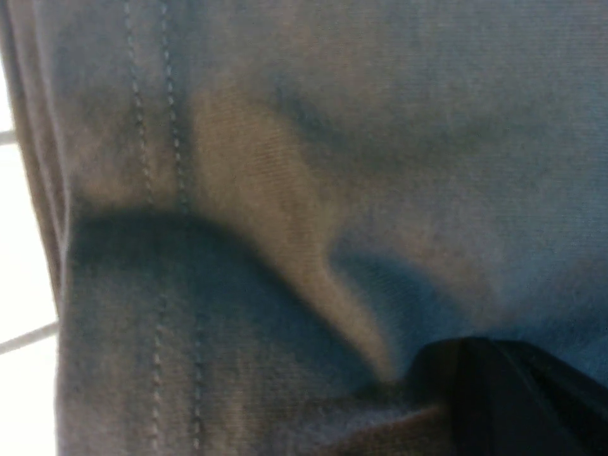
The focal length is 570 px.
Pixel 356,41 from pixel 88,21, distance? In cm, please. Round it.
About 5 cm
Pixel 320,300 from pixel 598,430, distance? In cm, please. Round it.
About 5 cm
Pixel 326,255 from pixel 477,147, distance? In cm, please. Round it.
About 3 cm
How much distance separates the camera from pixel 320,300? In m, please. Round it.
About 0.10 m
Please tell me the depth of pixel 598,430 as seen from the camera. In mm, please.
About 84 mm
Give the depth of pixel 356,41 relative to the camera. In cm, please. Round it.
About 10 cm
